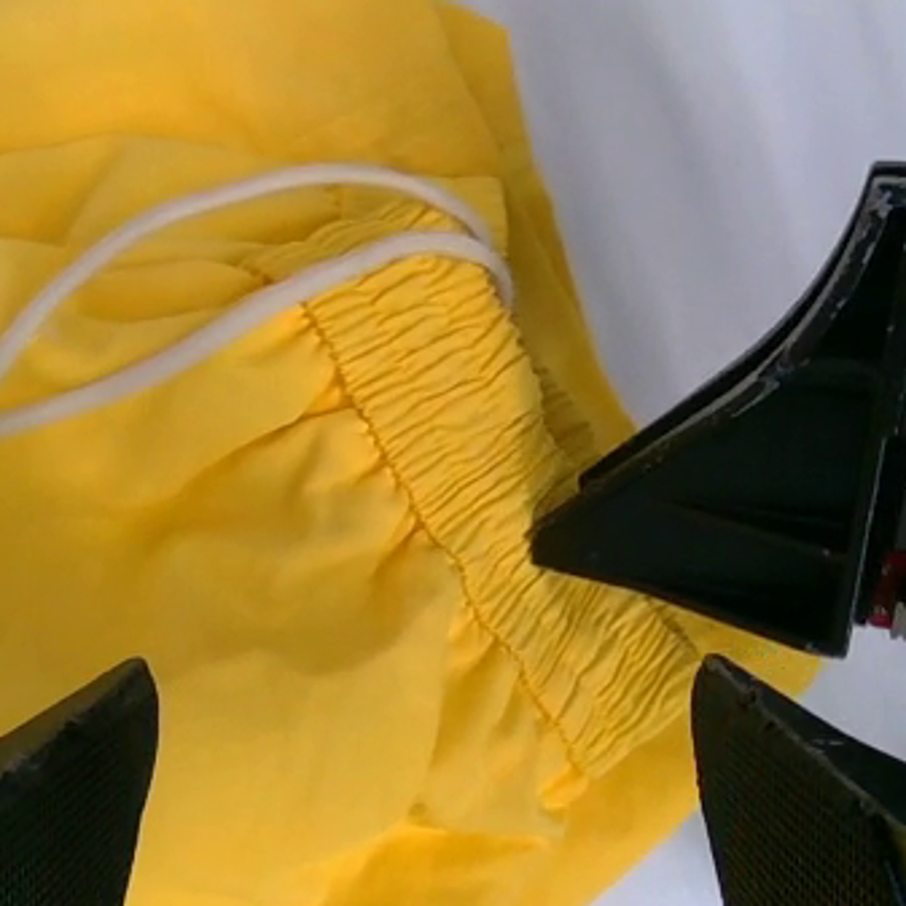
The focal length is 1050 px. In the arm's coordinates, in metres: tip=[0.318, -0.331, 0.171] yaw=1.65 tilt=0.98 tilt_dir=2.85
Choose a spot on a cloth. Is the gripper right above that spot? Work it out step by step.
Cloth: pixel (428, 732)
Spot straight below the gripper: (169, 617)
Gap right in the image ≈ 0.068 m
Gap up in the image ≈ -0.032 m
Image right, in the arm's axes = (cos(yaw), sin(yaw)) = (cos(1.65), sin(1.65)) = (-0.079, 0.997)
Image up, in the arm's axes = (-sin(yaw), cos(yaw)) = (-0.997, -0.079)
Move = gap right × image right + gap up × image up = 0.068 × (-0.079, 0.997) + (-0.032) × (-0.997, -0.079) = (0.027, 0.070) m
New position = tip + move = (0.318, -0.331) + (0.027, 0.070) = (0.345, -0.261) m
Length of the move = √(0.027² + 0.070²) = 0.075 m
Lined up (within 0.02 m)? 0.075 ≥ 0.02, so no
